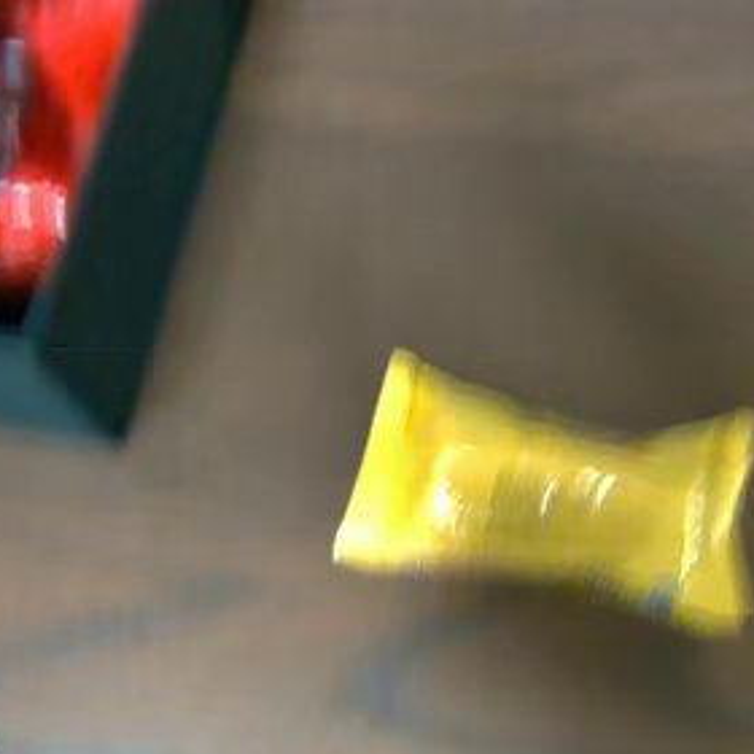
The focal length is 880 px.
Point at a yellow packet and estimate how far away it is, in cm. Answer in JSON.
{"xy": [499, 494], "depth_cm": 27.1}
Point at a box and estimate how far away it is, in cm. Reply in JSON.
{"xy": [49, 375], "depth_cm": 23.4}
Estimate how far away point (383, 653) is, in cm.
28.1
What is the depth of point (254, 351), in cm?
30.9
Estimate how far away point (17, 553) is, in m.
0.287
